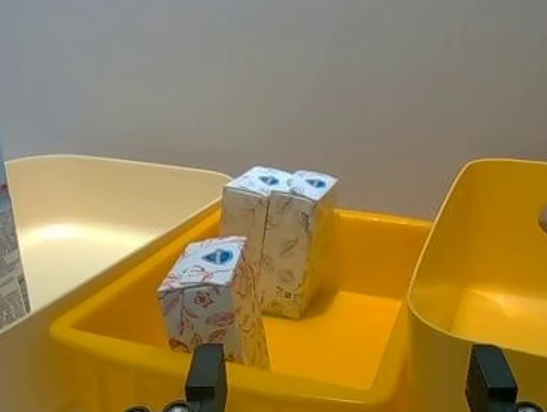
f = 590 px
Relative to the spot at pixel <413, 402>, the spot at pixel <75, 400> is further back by 10.5 cm.
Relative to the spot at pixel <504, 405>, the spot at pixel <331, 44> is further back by 35.7 cm.
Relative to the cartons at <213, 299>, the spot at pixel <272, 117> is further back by 26.9 cm.
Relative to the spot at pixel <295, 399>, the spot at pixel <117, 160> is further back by 34.8 cm.
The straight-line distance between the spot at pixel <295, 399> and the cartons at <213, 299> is 6.2 cm.
